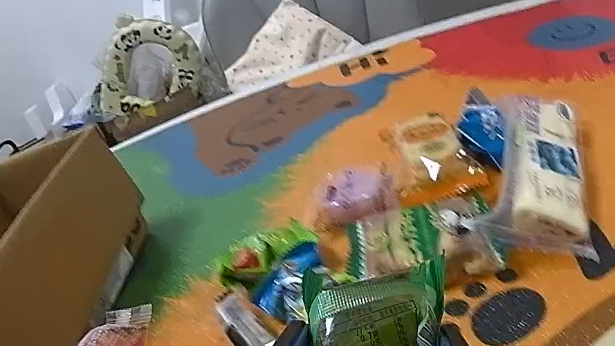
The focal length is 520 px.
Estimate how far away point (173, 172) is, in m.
0.474
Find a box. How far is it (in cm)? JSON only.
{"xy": [5, 283], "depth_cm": 23.3}
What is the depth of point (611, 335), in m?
0.209
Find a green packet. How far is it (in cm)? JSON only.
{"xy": [248, 261], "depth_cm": 29.1}
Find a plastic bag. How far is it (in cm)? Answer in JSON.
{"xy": [539, 211], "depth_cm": 24.7}
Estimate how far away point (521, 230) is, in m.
0.251
